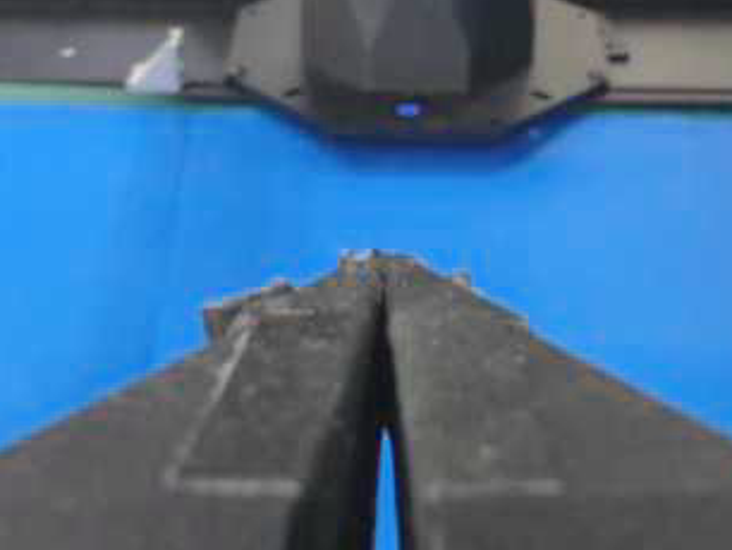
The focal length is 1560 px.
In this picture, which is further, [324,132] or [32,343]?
[324,132]

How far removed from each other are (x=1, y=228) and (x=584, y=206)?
10.72 inches

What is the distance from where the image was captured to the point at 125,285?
680 mm

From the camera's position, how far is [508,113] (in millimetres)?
783

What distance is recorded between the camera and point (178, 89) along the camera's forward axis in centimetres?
83.7

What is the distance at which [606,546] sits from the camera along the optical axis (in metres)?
0.076

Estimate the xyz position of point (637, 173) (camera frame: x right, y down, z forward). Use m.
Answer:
(0.134, -0.050, 0.764)

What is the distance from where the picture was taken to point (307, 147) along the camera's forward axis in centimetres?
78.5

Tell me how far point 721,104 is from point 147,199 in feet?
1.020

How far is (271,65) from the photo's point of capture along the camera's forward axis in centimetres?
82.4

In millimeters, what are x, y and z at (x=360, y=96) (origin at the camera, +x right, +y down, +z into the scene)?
(-3, -91, 793)

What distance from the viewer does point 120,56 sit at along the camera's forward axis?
2.877 feet

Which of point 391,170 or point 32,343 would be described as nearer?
point 32,343

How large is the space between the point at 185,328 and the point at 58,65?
0.271m

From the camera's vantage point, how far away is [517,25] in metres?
0.802

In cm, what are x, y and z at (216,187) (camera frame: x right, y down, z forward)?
(-7.2, -4.2, 75.0)

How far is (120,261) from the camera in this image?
0.694m

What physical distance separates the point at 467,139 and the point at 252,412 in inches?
27.08

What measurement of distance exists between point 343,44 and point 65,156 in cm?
15.1

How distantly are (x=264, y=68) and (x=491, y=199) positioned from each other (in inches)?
6.15
